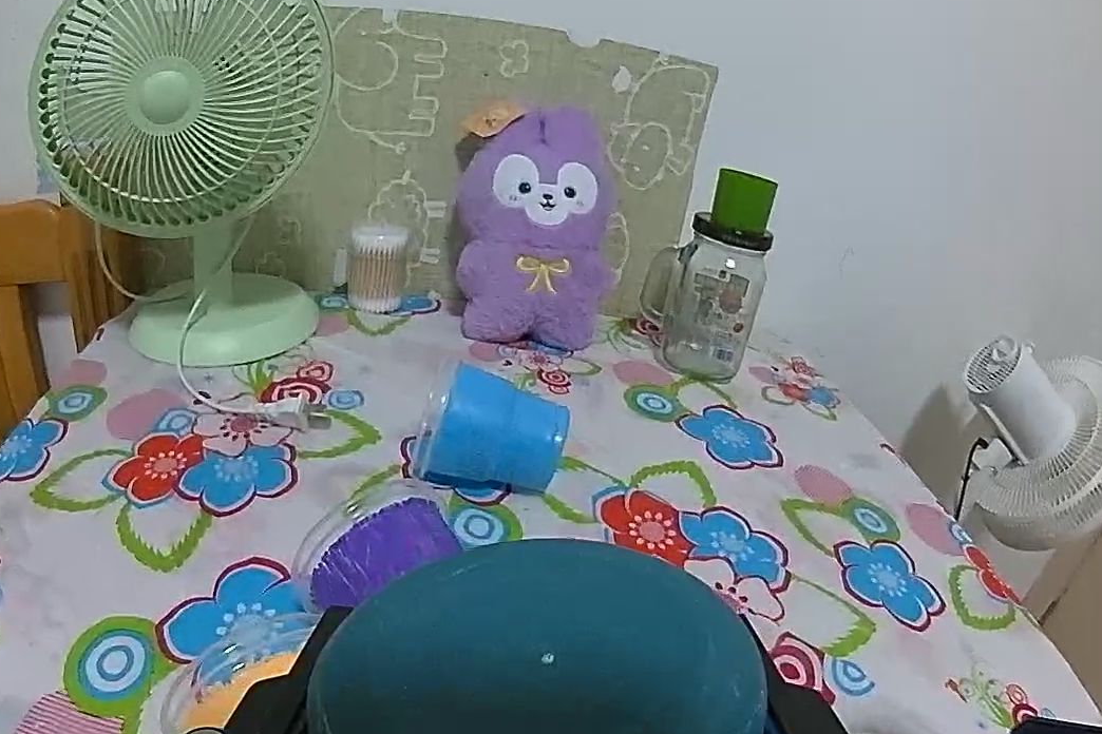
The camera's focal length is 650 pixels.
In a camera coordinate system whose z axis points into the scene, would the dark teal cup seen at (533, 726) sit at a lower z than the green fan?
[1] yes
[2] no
1
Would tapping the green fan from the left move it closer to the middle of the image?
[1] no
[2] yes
2
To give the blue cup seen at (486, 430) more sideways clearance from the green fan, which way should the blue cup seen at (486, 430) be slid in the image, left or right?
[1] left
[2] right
2
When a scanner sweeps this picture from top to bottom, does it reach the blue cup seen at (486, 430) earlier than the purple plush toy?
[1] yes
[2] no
2
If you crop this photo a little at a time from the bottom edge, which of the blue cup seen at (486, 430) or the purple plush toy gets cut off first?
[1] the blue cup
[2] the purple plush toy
1
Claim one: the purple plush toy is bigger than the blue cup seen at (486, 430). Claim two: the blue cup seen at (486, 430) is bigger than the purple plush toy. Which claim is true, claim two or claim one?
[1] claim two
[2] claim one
2
